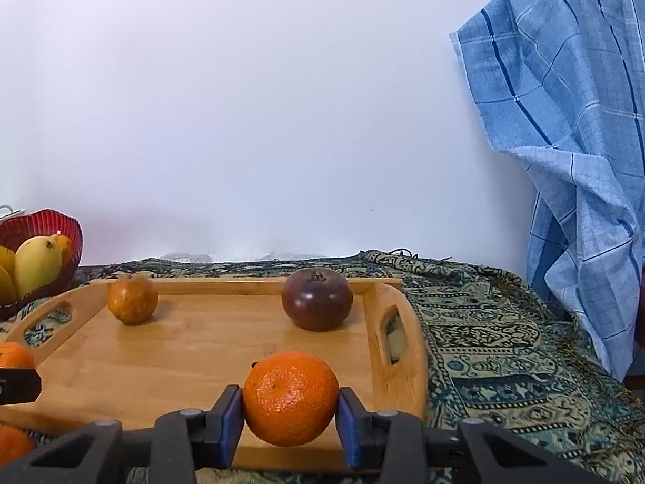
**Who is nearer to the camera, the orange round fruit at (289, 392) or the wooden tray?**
the orange round fruit

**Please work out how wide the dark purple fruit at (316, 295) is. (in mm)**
about 63 mm

